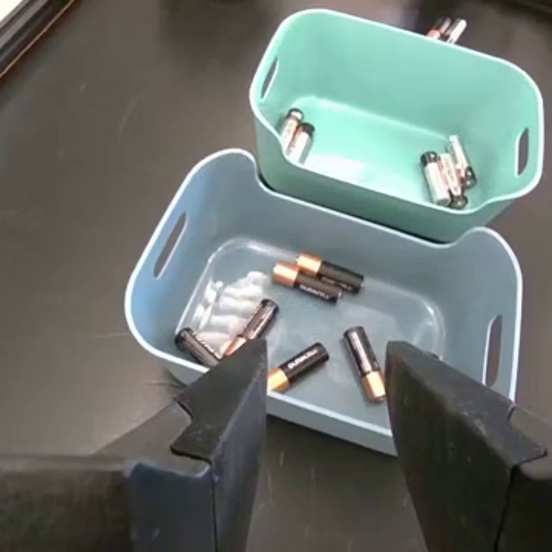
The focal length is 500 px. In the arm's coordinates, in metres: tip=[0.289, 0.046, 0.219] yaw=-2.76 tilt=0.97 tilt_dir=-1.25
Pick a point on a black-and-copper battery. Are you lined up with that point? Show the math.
Black-and-copper battery: at (358, 339)
Spot straight below the gripper: (269, 527)
Offset right in the picture ≈ 0.054 m
Offset up in the picture ≈ 0.108 m
Picture right, in the arm's axes = (cos(yaw), sin(yaw)) = (cos(-2.76), sin(-2.76)) = (-0.928, -0.372)
Picture up, in the arm's axes = (-sin(yaw), cos(yaw)) = (0.372, -0.928)
Move = offset right * picture right + offset up * picture up = 0.054 * (-0.928, -0.372) + 0.108 * (0.372, -0.928) = (-0.010, -0.120) m
New position = tip + move = (0.289, 0.046) + (-0.010, -0.120) = (0.279, -0.074) m
Distance to move = sqrt((-0.010)^2 + (-0.120)^2) = 0.120 m
Lined up (within 0.02 m)? 0.120 >= 0.02, so no
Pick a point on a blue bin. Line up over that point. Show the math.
Blue bin: at (439, 292)
Spot straight below the gripper: (269, 527)
Offset right in the picture ≈ 0.112 m
Offset up in the picture ≈ 0.142 m
Picture right, in the arm's axes = (cos(yaw), sin(yaw)) = (cos(-2.76), sin(-2.76)) = (-0.928, -0.372)
Picture up, in the arm's axes = (-sin(yaw), cos(yaw)) = (0.372, -0.928)
Move = offset right * picture right + offset up * picture up = 0.112 * (-0.928, -0.372) + 0.142 * (0.372, -0.928) = (-0.051, -0.173) m
New position = tip + move = (0.289, 0.046) + (-0.051, -0.173) = (0.238, -0.127) m
Distance to move = sqrt((-0.051)^2 + (-0.173)^2) = 0.180 m
Lined up already (within 0.02 m)? 0.180 >= 0.02, so no
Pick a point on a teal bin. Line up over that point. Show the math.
Teal bin: at (391, 89)
Spot straight below the gripper: (269, 527)
Offset right in the picture ≈ 0.096 m
Offset up in the picture ≈ 0.329 m
Picture right, in the arm's axes = (cos(yaw), sin(yaw)) = (cos(-2.76), sin(-2.76)) = (-0.928, -0.372)
Picture up, in the arm's axes = (-sin(yaw), cos(yaw)) = (0.372, -0.928)
Move = offset right * picture right + offset up * picture up = 0.096 * (-0.928, -0.372) + 0.329 * (0.372, -0.928) = (0.033, -0.341) m
New position = tip + move = (0.289, 0.046) + (0.033, -0.341) = (0.322, -0.295) m
Distance to move = sqrt(0.033^2 + (-0.341)^2) = 0.343 m
Lined up already (within 0.02 m)? 0.343 >= 0.02, so no
